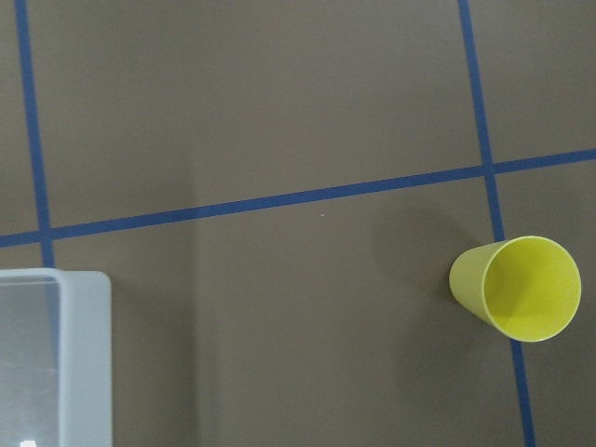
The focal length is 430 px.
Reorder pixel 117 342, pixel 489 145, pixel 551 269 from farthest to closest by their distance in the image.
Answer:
pixel 489 145, pixel 117 342, pixel 551 269

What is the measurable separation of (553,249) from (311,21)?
291mm

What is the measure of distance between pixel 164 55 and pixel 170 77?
0.071ft

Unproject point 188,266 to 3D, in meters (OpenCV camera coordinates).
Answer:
(-0.099, 0.037, 0.389)

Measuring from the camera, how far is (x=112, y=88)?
39.1 cm

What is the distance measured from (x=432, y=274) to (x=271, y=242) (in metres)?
0.153

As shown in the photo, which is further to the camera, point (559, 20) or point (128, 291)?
point (559, 20)

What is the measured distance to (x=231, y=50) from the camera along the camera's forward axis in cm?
40.1

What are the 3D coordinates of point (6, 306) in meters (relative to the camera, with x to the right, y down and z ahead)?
(-0.253, 0.070, 0.374)

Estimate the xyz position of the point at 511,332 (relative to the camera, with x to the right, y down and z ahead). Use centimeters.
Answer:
(17.3, 8.7, 35.2)

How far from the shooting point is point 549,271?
0.357 m

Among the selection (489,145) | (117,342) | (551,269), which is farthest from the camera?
(489,145)

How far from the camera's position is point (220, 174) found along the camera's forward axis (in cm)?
39.5

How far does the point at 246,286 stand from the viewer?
0.392 metres

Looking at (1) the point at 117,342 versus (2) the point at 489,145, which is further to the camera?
(2) the point at 489,145

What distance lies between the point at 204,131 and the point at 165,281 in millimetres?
140

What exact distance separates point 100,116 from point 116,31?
0.081 m

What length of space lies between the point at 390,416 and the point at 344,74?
0.319 m

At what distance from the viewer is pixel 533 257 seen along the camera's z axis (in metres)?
0.365

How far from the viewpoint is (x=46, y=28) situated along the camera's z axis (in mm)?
389

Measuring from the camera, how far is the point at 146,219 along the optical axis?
38.8cm

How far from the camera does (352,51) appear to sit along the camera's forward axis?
16.14 inches
